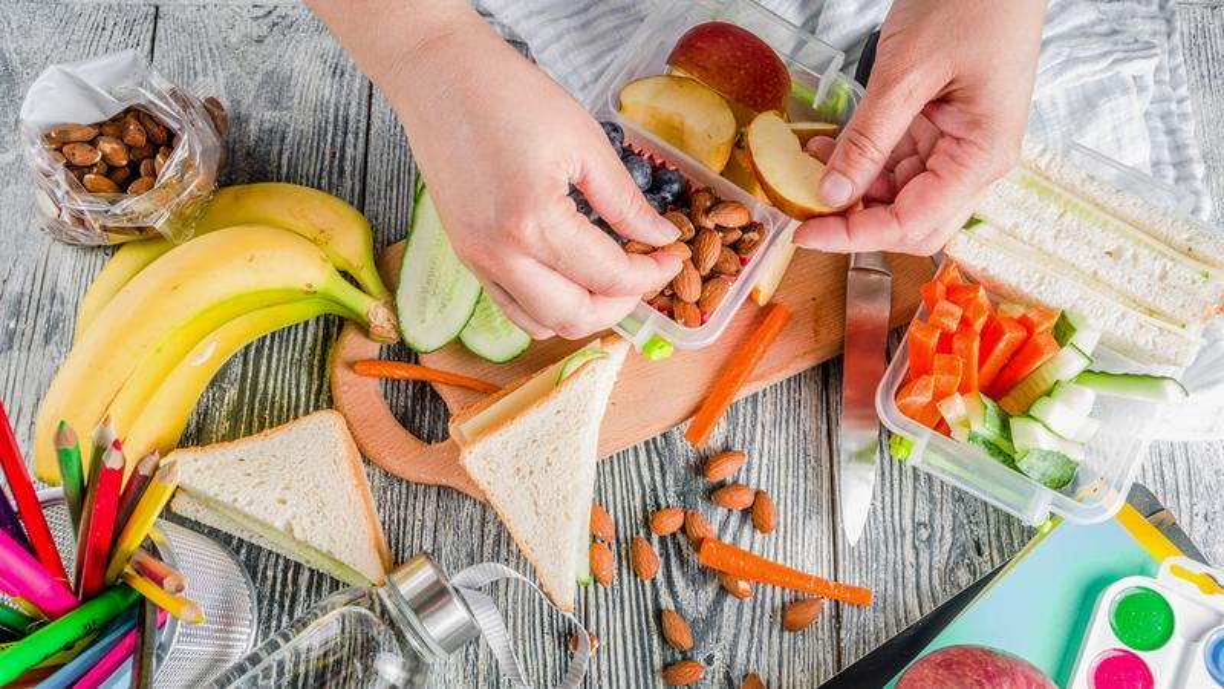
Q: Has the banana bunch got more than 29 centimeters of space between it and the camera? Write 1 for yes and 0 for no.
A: 1
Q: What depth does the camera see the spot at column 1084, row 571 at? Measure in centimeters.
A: 71.3
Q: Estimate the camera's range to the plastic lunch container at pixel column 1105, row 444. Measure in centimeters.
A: 70.2
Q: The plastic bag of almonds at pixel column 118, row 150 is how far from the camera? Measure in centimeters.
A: 68.9
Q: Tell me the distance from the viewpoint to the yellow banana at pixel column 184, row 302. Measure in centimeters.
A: 67.2
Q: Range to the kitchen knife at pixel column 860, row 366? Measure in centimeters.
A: 73.8
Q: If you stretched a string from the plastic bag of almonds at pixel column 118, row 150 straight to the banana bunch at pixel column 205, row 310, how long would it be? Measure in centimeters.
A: 9.1
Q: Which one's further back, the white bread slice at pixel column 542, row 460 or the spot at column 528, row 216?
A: white bread slice at pixel column 542, row 460
